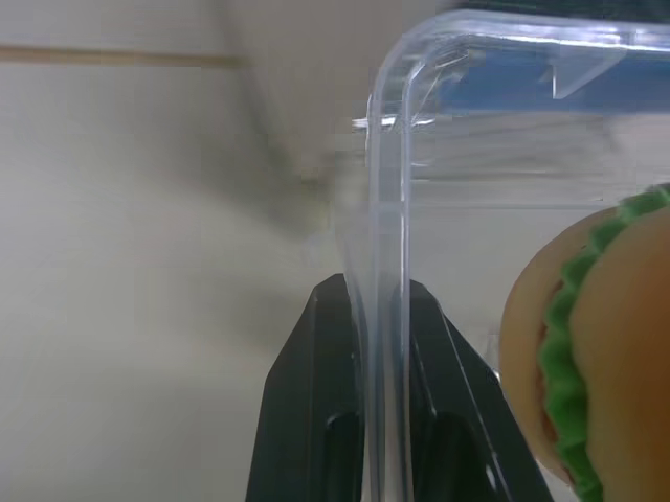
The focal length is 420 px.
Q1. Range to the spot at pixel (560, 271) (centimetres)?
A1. Maybe 9.7 cm.

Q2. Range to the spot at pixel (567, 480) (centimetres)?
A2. Maybe 8.2 cm.

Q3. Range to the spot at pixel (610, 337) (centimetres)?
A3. Maybe 7.2 cm.

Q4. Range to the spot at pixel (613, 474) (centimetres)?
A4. Maybe 7.0 cm.

